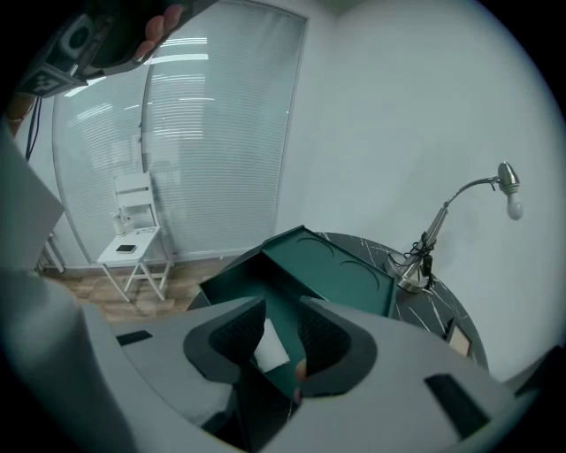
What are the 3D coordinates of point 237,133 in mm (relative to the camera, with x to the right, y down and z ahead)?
(-331, -688, 812)

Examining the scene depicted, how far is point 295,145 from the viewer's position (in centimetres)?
101.2

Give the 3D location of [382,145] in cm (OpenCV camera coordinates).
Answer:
(54.9, -46.0, 56.5)

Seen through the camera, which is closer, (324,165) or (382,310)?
(382,310)

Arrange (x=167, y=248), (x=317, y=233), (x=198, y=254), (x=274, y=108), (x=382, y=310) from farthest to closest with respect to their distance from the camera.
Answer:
1. (x=198, y=254)
2. (x=167, y=248)
3. (x=274, y=108)
4. (x=317, y=233)
5. (x=382, y=310)

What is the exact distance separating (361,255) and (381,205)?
1.487 feet

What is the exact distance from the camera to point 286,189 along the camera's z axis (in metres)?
1.216

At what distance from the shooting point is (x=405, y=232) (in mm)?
548

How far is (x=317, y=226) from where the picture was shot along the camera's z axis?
4.014 ft

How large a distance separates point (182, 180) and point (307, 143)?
3.430 ft

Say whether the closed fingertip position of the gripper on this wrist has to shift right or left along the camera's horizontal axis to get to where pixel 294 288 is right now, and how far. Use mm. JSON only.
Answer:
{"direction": "right", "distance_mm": 25}

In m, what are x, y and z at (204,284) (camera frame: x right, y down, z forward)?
(-0.116, 0.083, 0.171)

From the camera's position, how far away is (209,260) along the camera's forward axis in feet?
3.898

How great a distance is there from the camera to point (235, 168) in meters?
0.943

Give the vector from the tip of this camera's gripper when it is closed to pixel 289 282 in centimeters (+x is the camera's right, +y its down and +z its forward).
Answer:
(1.8, 4.1, 11.3)

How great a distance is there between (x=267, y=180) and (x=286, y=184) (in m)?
0.190

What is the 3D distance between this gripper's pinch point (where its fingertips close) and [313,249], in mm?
181

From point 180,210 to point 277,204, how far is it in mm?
842

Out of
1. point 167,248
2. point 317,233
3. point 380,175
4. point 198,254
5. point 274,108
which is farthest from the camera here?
point 198,254

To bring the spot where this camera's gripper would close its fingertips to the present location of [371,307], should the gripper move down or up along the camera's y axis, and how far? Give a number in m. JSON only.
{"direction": "down", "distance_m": 0.074}

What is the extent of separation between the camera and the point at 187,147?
717 mm

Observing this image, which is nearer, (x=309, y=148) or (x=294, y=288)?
(x=294, y=288)

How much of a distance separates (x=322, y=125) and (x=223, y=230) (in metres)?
1.256

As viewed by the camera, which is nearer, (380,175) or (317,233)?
(317,233)

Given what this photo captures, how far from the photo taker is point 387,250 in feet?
1.465

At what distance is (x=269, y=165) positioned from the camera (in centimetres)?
104.2

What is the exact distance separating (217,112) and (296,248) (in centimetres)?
104.3
